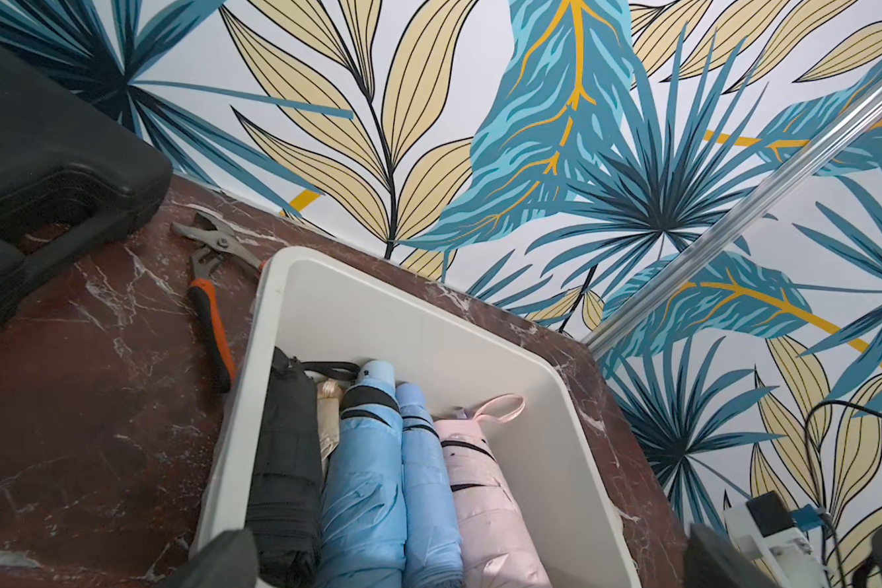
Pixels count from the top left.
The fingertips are 26.3 cm off the work surface.
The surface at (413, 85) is 20.9 cm above the work surface.
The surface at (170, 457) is 0.0 cm above the work surface.
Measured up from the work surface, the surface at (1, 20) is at 5.0 cm.
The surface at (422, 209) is 8.0 cm above the work surface.
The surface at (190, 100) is 6.5 cm above the work surface.
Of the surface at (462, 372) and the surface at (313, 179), the surface at (462, 372) is higher.
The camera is 33.9 cm above the work surface.
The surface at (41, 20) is 6.7 cm above the work surface.
